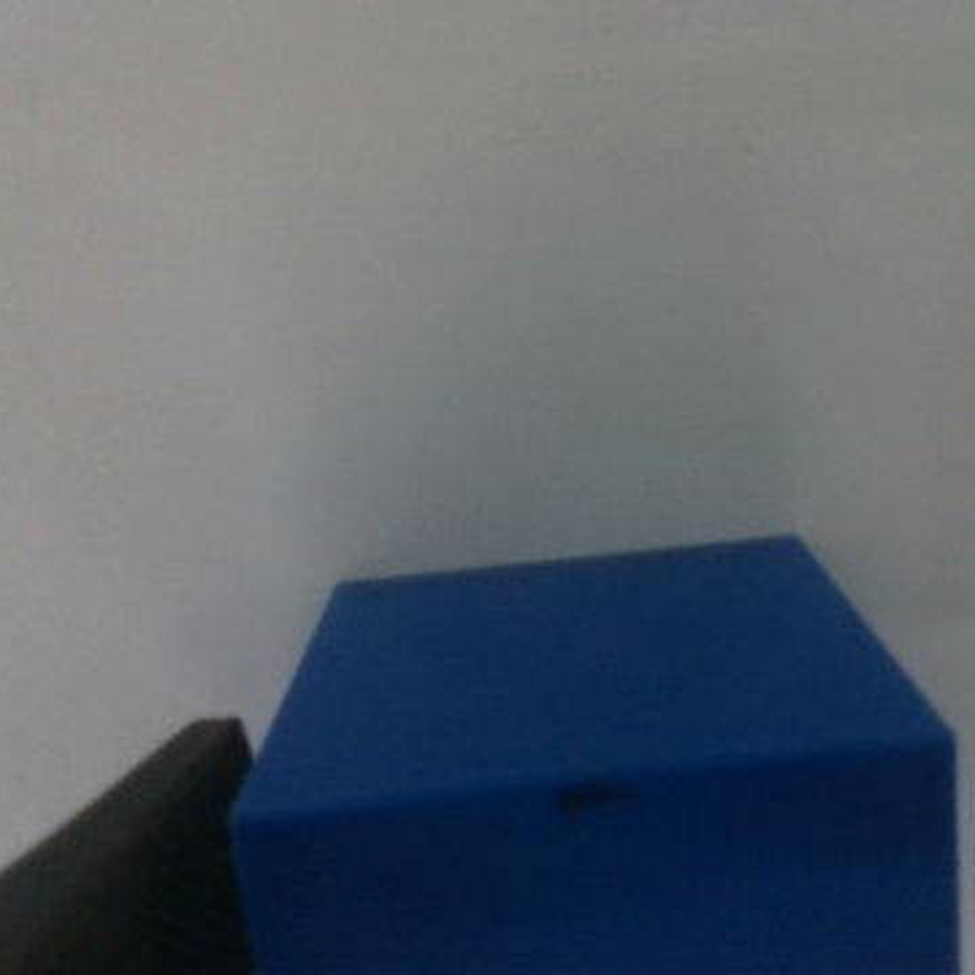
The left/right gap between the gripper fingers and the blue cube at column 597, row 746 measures 0.005 meters left.
